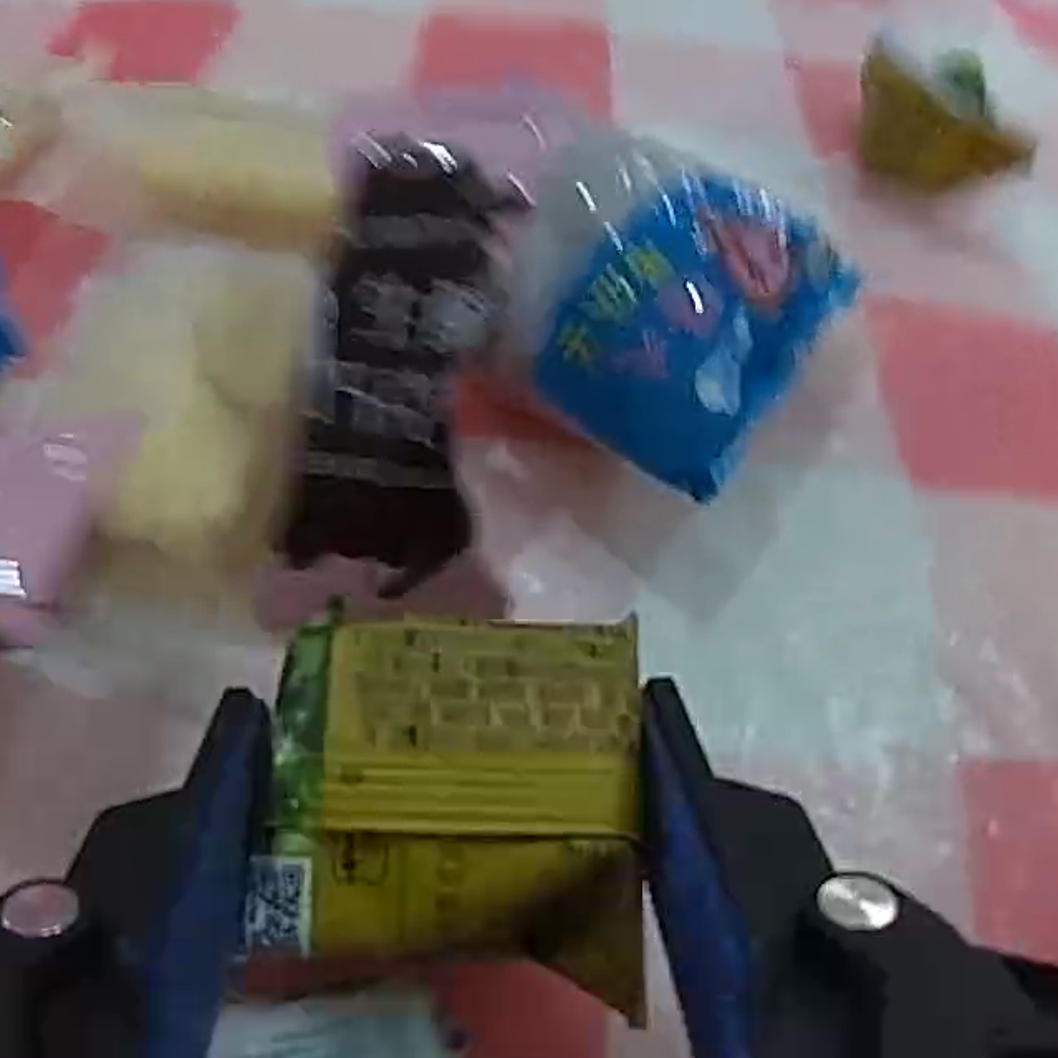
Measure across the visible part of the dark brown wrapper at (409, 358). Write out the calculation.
True size: about 6.1 cm
Edges: (370, 564), (450, 145)
Size in pixels = sqrt((450 - 370)^2 + (564 - 145)^2) = 427 px
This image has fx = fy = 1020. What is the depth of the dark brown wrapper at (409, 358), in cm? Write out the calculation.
Depth = focal length * true size / size in pixels = 1020 * 6.1 / 427 = 14.6 cm
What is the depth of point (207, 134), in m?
0.209
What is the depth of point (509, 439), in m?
0.181
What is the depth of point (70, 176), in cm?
21.9
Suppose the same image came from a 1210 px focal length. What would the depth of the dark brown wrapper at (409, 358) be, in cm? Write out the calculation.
Depth = focal length * true size / size in pixels = 1210 * 6.1 / 427 = 17.3 cm
